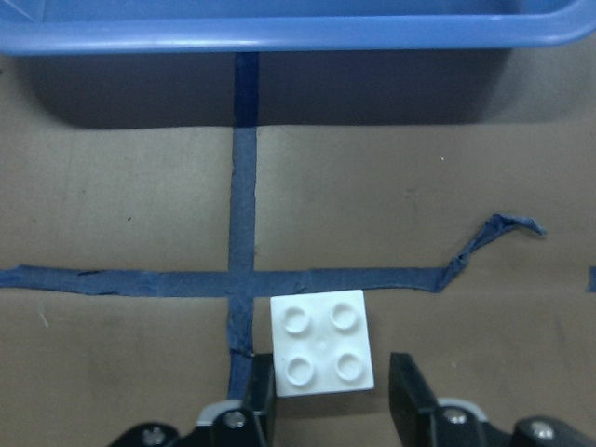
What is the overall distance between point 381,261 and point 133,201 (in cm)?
10.3

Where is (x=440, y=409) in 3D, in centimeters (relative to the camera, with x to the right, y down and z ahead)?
(3.8, 5.0, 11.7)

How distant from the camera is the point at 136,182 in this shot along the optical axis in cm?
17.9

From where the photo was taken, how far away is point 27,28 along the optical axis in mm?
158

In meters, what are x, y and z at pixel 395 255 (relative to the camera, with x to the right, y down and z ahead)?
(0.038, 0.013, 0.171)

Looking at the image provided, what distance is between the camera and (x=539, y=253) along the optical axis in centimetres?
17.1

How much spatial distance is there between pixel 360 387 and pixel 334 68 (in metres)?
0.132

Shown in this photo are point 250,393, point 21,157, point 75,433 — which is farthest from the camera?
point 21,157

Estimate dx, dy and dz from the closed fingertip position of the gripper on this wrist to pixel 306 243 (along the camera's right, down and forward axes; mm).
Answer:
(-9, -50, 12)

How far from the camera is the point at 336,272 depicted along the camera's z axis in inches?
6.68

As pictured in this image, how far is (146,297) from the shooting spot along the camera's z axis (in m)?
0.167

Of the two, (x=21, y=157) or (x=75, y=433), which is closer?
(x=75, y=433)

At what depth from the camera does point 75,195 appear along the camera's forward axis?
0.583ft

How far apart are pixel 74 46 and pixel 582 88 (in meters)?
0.209

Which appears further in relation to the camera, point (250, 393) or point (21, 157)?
point (21, 157)

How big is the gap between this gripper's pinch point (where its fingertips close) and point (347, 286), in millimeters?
35

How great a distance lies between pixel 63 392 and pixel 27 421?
16 millimetres

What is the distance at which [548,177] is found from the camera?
180mm

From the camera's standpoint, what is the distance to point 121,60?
0.192m

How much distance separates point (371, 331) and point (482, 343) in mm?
42

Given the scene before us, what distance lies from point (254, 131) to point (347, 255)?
0.066m

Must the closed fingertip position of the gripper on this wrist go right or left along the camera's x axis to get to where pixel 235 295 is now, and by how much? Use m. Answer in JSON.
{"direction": "left", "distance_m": 0.037}

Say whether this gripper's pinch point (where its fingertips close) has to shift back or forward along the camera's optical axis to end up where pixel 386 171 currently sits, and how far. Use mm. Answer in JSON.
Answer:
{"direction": "forward", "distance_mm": 20}

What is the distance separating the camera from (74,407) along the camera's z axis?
0.157 m

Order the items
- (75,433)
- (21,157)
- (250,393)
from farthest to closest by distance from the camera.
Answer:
(21,157)
(75,433)
(250,393)

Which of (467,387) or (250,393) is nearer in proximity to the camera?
(250,393)

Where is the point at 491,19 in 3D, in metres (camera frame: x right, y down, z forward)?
(0.070, -0.075, 0.159)
